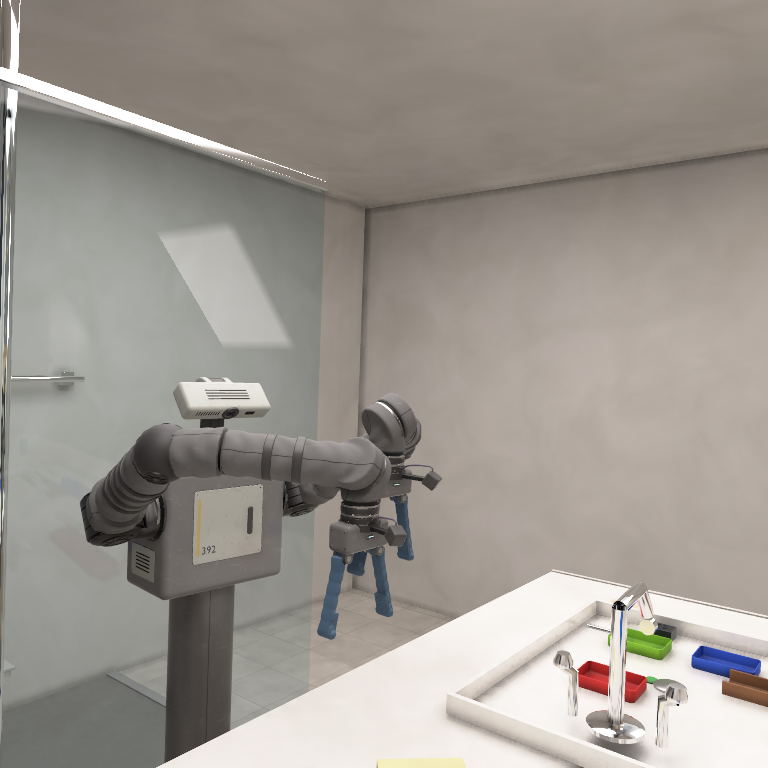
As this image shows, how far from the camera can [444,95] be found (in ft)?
9.150

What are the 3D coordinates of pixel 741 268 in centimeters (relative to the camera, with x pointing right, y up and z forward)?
(173.6, 56.1, 333.8)

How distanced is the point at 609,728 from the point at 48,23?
260.8 centimetres

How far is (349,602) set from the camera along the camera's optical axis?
14.900ft

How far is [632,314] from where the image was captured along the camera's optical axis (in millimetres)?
3658

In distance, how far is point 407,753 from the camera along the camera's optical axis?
1179 mm

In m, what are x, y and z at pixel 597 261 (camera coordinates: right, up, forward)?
(1.173, 0.673, 3.776)

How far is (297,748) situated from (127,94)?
268.3 cm

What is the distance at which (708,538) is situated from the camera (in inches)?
134.67

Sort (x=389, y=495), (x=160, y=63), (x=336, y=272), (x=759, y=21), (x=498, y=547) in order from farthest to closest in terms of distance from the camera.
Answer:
(x=336, y=272)
(x=498, y=547)
(x=160, y=63)
(x=759, y=21)
(x=389, y=495)

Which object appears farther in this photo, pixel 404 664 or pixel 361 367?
pixel 361 367

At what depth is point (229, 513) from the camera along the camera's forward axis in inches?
61.14

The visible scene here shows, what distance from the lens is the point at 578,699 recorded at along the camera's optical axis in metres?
1.394

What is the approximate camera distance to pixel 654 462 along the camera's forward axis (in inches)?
141.05

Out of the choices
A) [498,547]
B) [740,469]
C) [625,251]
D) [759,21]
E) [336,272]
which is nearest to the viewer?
[759,21]

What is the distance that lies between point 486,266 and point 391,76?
1.744 meters

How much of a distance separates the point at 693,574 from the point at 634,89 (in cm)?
232.2

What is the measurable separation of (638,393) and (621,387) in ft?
0.312

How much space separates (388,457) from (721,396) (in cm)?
275.5

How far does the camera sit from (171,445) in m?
1.110

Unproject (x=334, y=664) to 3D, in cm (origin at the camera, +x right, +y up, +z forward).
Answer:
(-25.8, -146.0, 357.8)

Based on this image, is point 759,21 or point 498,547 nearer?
point 759,21

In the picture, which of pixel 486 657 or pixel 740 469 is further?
pixel 740 469
